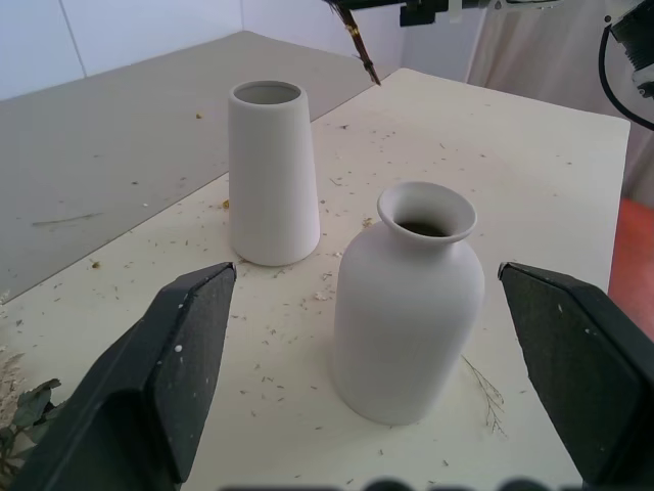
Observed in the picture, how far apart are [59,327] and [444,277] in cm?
26.8

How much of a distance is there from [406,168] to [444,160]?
5.7 centimetres

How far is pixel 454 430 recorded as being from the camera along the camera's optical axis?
244 millimetres

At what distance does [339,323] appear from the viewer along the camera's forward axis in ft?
0.719

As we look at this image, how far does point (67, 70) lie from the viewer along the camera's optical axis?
622 mm

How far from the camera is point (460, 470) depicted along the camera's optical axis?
0.227m

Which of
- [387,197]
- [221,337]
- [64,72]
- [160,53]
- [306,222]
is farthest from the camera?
[160,53]

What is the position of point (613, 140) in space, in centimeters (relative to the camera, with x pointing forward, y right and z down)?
(57.7, 41.3, -15.6)

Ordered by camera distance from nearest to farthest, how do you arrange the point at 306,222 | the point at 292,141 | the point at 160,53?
the point at 292,141
the point at 306,222
the point at 160,53

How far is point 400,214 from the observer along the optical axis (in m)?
0.203

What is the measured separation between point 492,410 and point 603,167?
414mm

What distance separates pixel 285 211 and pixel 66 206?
0.239 m

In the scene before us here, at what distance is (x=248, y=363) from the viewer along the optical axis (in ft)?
0.893

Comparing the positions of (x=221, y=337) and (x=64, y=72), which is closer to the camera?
(x=221, y=337)

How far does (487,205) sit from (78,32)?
0.651 m

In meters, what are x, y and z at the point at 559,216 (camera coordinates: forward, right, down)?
(0.422, 0.244, -0.034)

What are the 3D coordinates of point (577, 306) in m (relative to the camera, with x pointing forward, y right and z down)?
(0.073, 0.046, 0.011)

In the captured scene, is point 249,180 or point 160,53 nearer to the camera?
point 249,180

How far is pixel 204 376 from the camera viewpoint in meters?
0.080

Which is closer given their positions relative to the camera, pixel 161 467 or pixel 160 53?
pixel 161 467

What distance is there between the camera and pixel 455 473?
0.225m

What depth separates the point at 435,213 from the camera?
0.204 metres

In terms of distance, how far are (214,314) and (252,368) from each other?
0.195m
